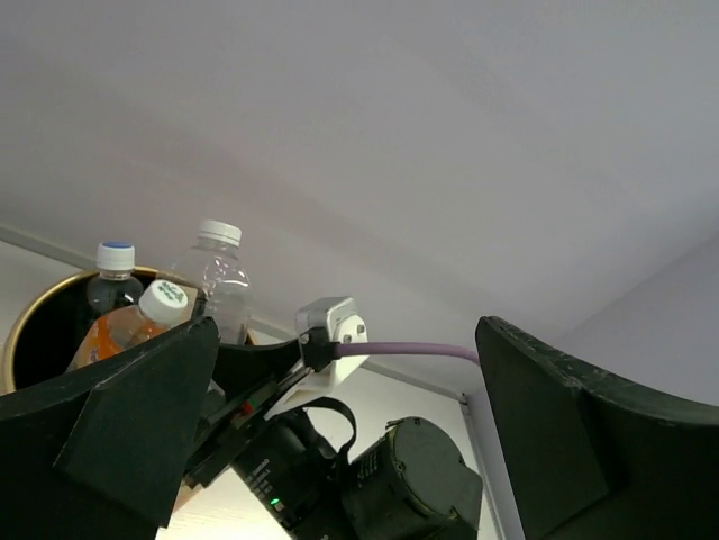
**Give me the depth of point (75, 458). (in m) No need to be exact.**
Roughly 0.07 m from the viewpoint.

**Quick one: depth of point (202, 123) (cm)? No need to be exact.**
Estimated at 60 cm.

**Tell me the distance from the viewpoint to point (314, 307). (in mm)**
263 mm, roughly.

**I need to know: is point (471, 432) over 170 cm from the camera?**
no

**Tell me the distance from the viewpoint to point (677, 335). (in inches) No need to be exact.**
Approximately 33 in.

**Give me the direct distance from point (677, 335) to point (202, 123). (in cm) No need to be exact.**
Approximately 92 cm.

